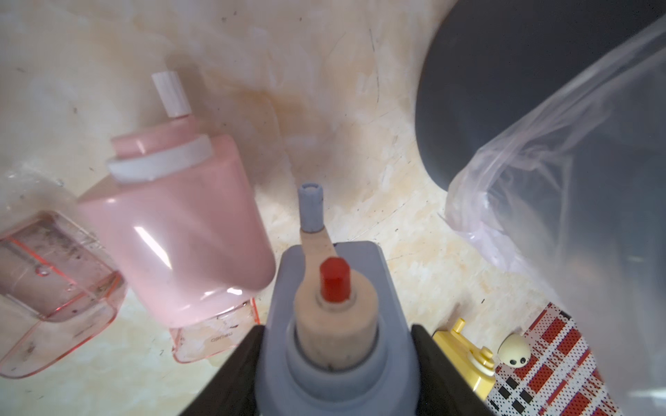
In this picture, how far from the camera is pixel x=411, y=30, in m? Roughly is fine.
0.18 m
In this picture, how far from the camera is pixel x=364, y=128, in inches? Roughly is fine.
8 in
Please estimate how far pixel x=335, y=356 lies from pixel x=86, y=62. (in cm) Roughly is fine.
17 cm
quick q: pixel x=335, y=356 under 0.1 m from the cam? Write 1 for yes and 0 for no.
1
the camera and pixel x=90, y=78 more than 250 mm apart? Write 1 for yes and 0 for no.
0
